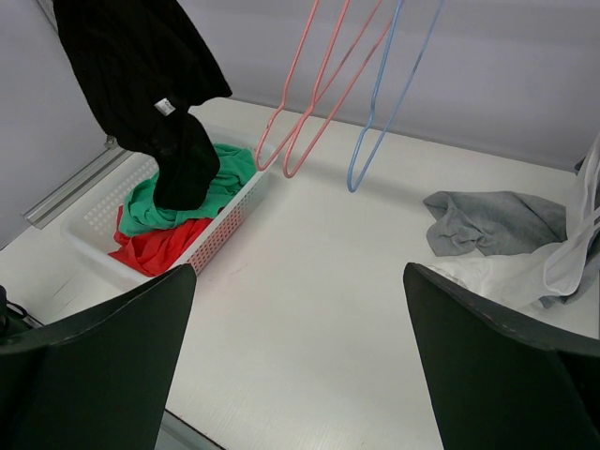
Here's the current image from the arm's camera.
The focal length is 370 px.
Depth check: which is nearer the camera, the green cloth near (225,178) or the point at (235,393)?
The point at (235,393)
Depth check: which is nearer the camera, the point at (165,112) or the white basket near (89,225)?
The point at (165,112)
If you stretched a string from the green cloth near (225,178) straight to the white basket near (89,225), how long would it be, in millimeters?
270 mm
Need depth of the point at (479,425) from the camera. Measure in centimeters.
8.9 cm
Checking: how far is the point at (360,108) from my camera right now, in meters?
0.876 m
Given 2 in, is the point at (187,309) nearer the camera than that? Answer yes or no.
No
